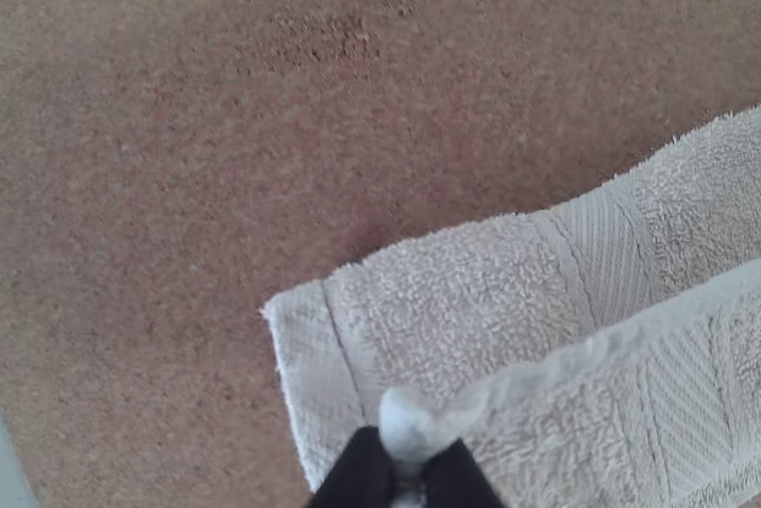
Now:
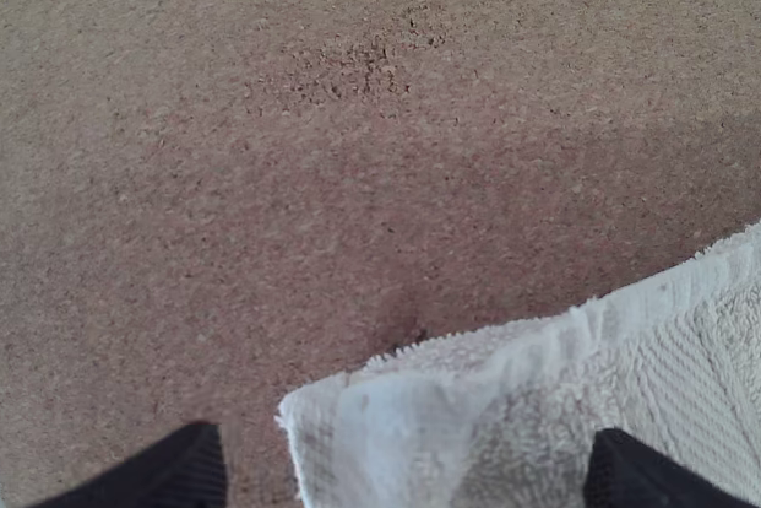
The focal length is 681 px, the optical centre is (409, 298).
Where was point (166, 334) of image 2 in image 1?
[162, 264]
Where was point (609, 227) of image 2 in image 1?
[548, 172]
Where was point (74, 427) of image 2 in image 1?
[75, 352]
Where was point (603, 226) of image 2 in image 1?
[543, 171]
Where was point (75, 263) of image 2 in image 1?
[80, 203]
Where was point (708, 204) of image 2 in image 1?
[641, 157]
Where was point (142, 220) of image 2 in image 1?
[142, 164]
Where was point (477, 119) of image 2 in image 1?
[436, 79]
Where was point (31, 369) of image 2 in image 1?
[36, 301]
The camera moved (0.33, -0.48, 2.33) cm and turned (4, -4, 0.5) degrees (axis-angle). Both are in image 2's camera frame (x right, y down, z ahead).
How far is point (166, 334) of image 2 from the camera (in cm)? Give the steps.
Match in image 1: (162, 264)
Lens distortion: too large to triangulate
Estimated depth ≈ 14.6 cm
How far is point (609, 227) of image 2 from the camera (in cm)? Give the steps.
Match in image 1: (548, 172)
Lens distortion: too large to triangulate
Estimated depth ≈ 15.2 cm
